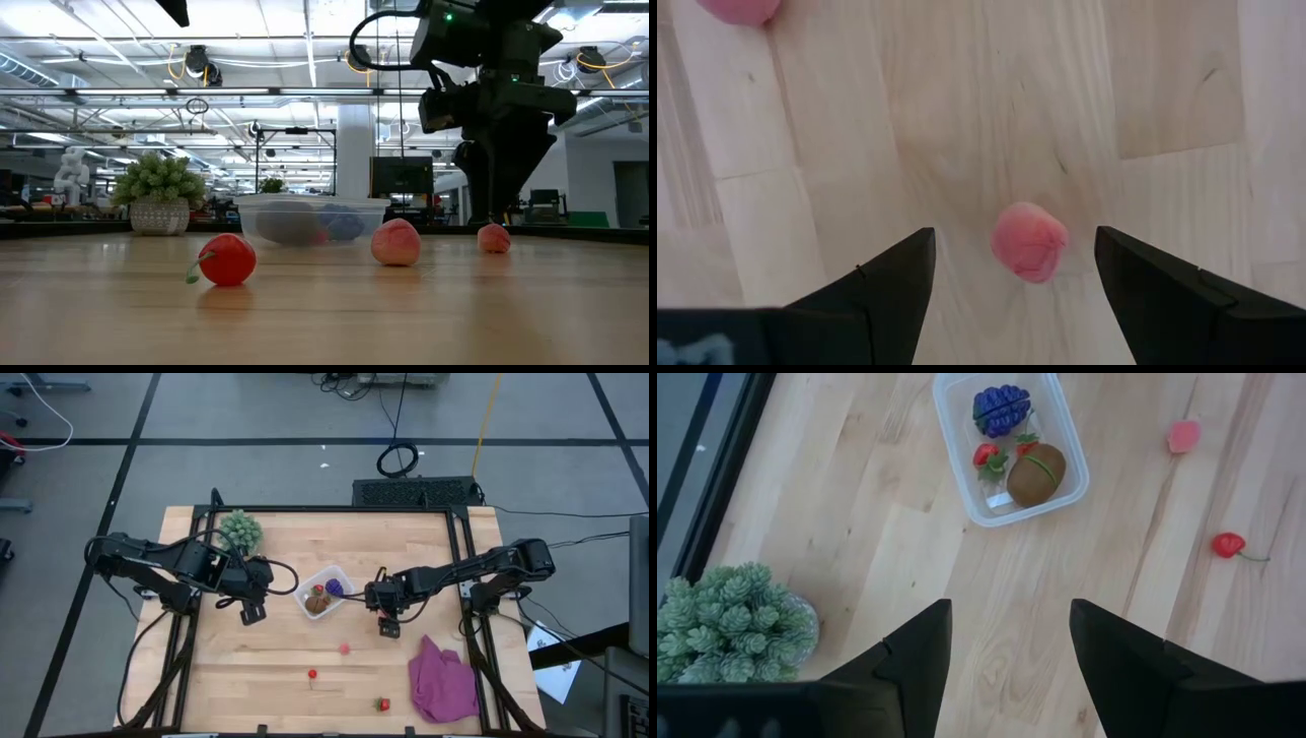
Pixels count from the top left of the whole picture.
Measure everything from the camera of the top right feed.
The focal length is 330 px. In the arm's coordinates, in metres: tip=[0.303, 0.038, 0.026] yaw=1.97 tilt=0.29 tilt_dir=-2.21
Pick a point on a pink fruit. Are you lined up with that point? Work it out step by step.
Pink fruit: at (1029, 241)
Where the gripper would land: (1016, 230)
Error right in the picture: about 0.005 m
Error up in the picture: about -0.004 m
Picture right, in the arm's axes = (cos(yaw), sin(yaw)) = (cos(1.97), sin(1.97)) = (-0.389, 0.921)
Picture up, in the arm's axes = (-sin(yaw), cos(yaw)) = (-0.921, -0.389)
Move = error right * picture right + error up * picture up = 0.005 * (-0.389, 0.921) + (-0.004) * (-0.921, -0.389) = (0.002, 0.006) m
New position = tip + move = (0.303, 0.038) + (0.002, 0.006) = (0.305, 0.044) m
Distance to move = sqrt(0.002^2 + 0.006^2) = 0.006 m
Lined up (within 0.02 m)? 0.006 < 0.02, so yes
